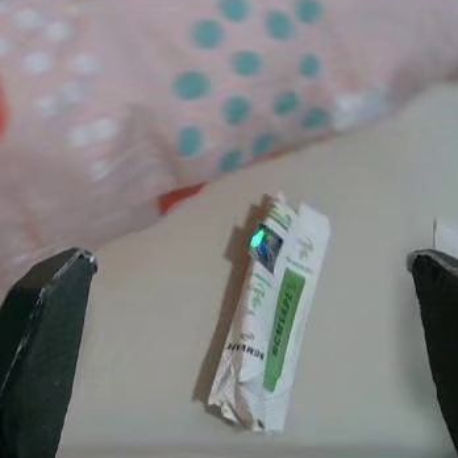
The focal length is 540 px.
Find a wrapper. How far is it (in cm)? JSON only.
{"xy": [269, 313], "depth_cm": 33.5}
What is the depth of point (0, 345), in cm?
7.6
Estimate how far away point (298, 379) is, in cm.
34.2
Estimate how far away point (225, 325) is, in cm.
32.7
